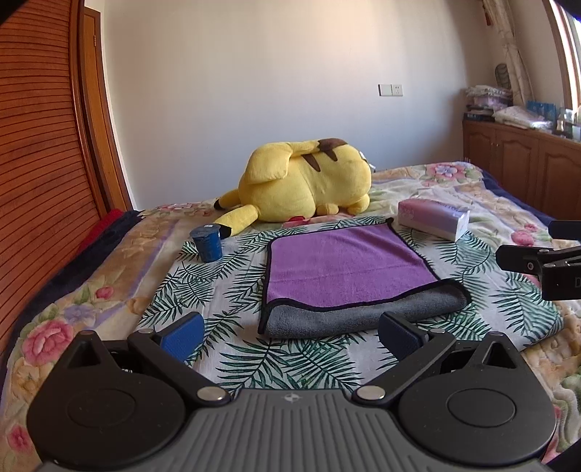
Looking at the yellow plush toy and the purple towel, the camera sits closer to the purple towel.
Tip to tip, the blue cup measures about 8.0 centimeters.
